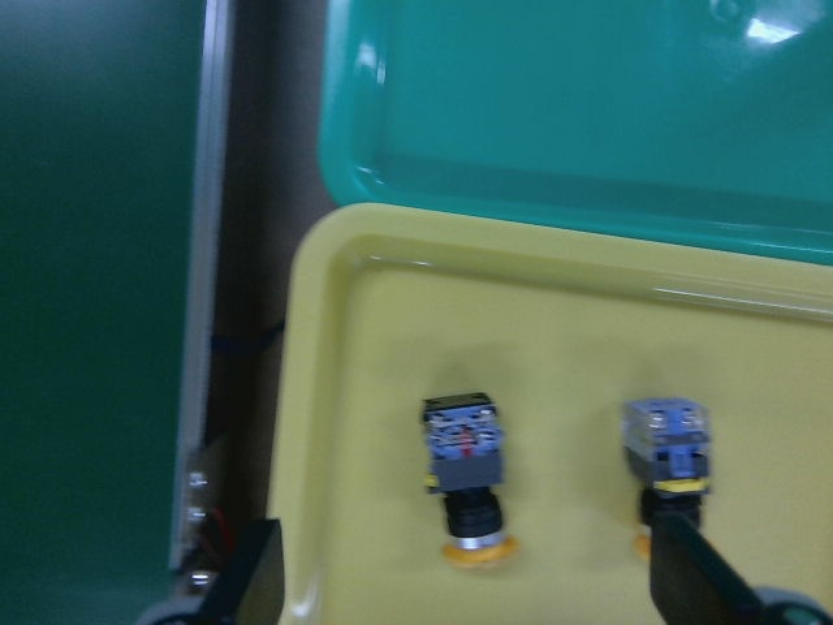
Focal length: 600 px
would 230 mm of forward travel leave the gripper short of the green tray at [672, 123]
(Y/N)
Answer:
N
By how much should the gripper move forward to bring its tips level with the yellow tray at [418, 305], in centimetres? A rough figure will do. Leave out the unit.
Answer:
15
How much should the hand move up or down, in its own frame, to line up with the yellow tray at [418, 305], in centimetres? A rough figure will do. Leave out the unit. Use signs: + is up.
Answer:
5
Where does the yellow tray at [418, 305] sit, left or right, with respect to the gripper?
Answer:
left
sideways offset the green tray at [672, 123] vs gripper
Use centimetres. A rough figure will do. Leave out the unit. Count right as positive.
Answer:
11
